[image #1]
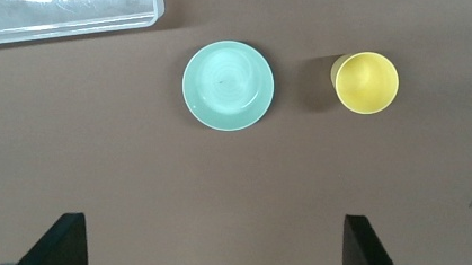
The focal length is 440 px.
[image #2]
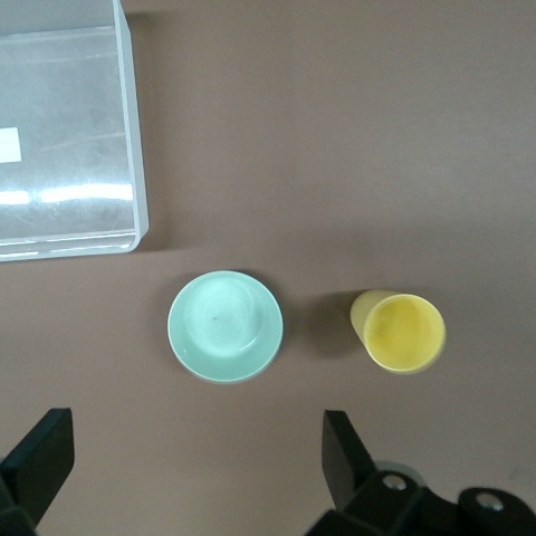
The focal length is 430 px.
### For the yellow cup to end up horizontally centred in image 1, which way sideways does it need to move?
Left

